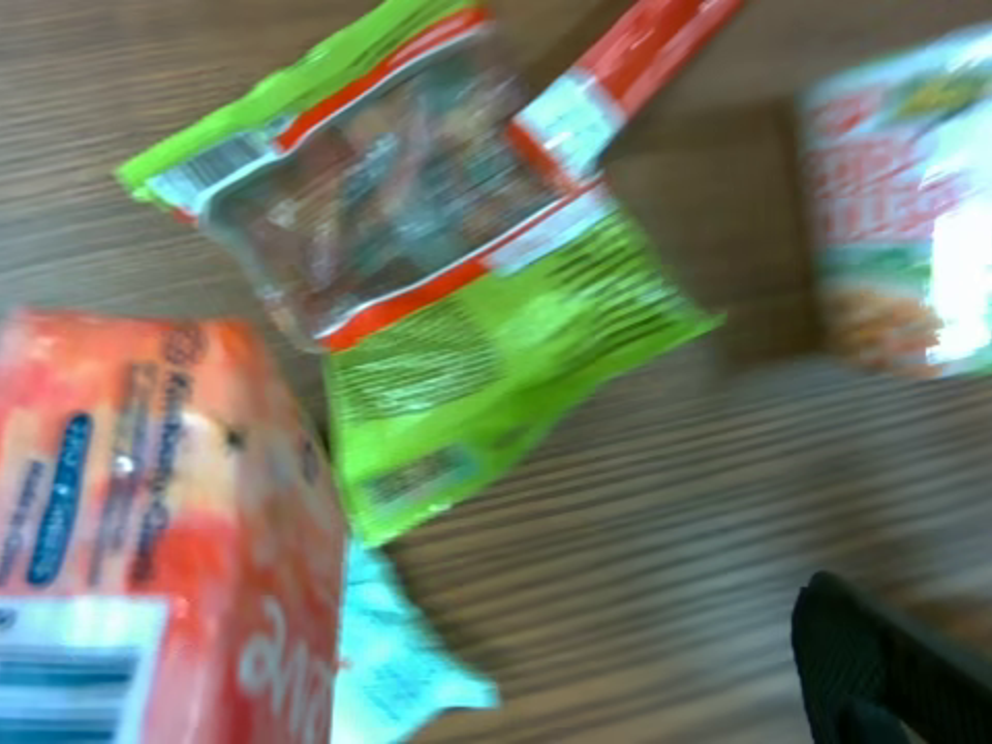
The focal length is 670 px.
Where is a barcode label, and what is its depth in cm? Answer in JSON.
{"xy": [203, 174], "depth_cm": 21.3}
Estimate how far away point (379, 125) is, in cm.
22.4
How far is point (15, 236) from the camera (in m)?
0.227
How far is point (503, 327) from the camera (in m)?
0.224
